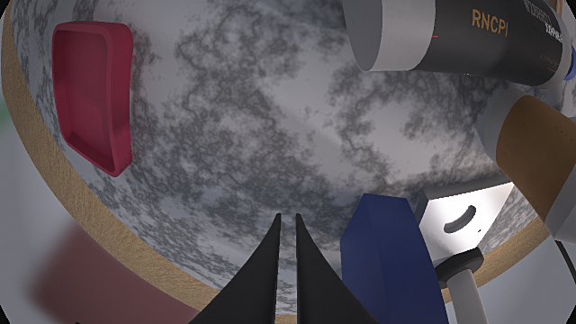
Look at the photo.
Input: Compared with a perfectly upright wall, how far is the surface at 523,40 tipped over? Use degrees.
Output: 75
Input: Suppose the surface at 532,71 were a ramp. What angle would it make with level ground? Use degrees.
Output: 41
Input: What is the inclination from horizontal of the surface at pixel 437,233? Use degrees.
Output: 0
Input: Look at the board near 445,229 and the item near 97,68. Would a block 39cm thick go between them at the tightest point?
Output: no
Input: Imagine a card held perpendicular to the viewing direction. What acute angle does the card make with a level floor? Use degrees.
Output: 34
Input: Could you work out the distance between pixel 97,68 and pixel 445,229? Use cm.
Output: 31
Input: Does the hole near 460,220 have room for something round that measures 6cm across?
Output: no
